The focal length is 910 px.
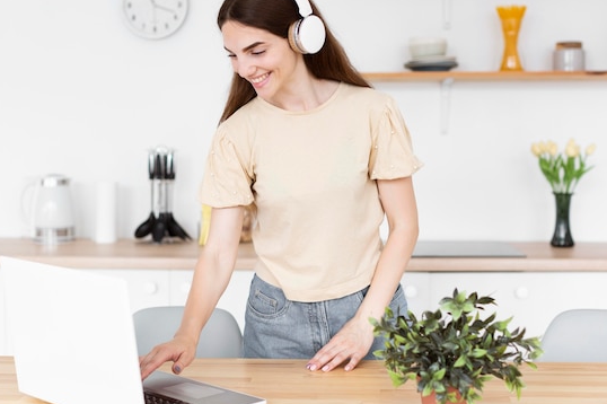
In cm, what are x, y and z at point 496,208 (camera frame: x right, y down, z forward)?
(76, 2, 362)

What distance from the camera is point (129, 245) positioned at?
3.46 m

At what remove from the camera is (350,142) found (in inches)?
78.5

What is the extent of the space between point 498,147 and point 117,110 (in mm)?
1516

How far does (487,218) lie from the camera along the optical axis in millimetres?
3621

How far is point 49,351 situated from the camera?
60.4 inches

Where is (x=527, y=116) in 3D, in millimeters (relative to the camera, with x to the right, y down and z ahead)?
(874, -333, 3588)

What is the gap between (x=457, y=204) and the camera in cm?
362

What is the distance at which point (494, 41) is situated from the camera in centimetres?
356

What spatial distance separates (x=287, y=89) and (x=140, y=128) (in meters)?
1.74

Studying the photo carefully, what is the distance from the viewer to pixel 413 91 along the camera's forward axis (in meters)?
3.59

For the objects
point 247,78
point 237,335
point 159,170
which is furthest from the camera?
point 159,170

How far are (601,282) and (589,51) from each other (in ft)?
3.16

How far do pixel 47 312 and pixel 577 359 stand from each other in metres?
1.27

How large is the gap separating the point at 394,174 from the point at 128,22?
1.97m

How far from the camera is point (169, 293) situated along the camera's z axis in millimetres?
3177

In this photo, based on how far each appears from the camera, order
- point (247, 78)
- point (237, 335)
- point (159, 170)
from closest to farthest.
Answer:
point (247, 78) < point (237, 335) < point (159, 170)

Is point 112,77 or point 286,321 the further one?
point 112,77

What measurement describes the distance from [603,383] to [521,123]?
203cm

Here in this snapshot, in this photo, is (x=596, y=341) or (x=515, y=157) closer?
(x=596, y=341)

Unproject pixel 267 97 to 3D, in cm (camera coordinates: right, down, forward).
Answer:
(-7, -22, 192)

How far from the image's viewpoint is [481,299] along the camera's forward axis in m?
1.43
